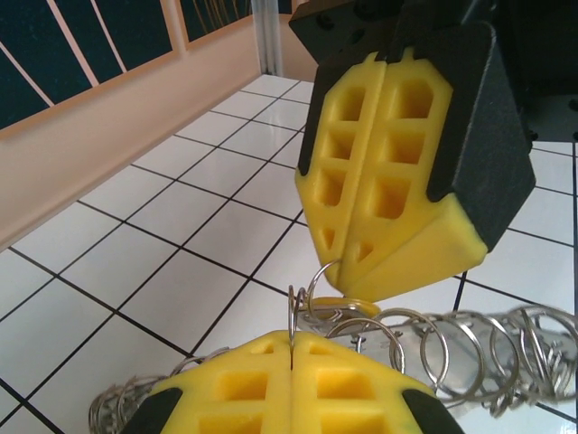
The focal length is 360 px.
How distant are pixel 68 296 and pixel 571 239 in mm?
560

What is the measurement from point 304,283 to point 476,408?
18.2cm

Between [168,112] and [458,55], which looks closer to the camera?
[458,55]

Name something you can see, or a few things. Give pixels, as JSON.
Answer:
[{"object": "keyring", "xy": [309, 293]}]

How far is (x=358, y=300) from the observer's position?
3.91 inches

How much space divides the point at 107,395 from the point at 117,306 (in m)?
0.093

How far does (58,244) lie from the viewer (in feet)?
1.445

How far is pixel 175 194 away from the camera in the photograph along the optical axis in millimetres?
501

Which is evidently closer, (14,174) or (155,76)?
(14,174)

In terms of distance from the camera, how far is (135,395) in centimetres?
30.4

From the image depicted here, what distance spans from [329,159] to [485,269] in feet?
1.126

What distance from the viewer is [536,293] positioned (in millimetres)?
350

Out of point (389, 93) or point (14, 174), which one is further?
point (14, 174)

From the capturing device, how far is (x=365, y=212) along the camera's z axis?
0.093 metres

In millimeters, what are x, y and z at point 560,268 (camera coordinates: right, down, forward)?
(286, 51, 371)

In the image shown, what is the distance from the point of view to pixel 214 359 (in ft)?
0.251

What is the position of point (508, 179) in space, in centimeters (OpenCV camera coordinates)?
(5.9, -1.1, 9.5)

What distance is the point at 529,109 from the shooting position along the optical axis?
10.9 cm
